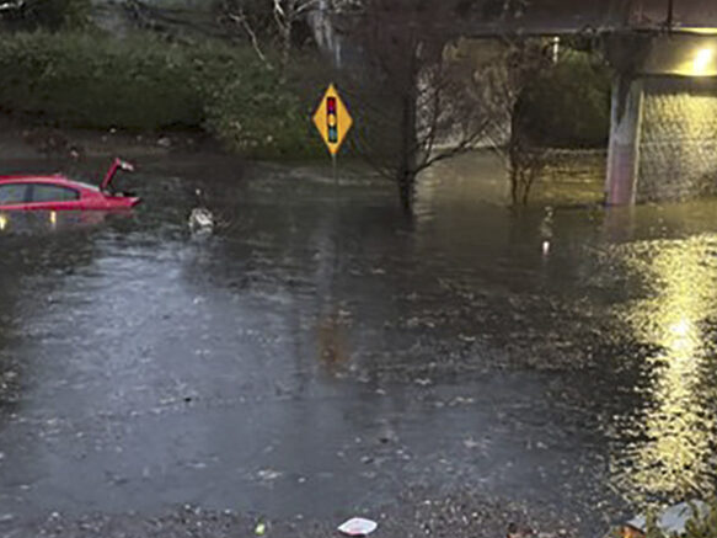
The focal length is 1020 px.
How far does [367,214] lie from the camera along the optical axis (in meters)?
26.1

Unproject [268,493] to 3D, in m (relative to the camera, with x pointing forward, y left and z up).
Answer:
(9.47, 0.80, -2.04)

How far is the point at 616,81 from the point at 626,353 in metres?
16.3

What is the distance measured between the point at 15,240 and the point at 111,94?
17.5 meters

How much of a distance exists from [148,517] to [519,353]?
6.42m

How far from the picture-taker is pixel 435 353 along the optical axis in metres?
14.0

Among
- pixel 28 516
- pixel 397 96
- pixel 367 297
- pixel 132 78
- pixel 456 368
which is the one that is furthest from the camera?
pixel 132 78

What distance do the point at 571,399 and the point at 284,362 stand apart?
3.84 m

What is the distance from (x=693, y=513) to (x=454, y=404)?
7.25m

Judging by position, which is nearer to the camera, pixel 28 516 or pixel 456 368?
pixel 28 516

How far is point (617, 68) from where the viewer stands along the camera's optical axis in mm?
27716

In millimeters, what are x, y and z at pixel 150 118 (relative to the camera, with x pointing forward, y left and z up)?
(38175, 7481, 5472)

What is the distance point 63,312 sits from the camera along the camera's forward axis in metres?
16.1

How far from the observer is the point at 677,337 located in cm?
1475

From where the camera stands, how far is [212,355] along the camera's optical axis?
1390 centimetres

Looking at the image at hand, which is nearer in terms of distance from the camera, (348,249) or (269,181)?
(348,249)

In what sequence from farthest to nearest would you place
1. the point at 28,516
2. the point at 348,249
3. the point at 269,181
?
the point at 269,181, the point at 348,249, the point at 28,516

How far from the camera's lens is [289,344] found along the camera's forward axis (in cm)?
1443

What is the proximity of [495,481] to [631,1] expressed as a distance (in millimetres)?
19825

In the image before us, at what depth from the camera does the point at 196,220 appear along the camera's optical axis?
926 inches

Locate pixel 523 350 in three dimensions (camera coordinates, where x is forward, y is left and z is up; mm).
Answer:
(14137, -2314, -1141)

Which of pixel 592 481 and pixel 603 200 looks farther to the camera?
pixel 603 200

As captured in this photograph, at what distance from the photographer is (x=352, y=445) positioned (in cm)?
1063
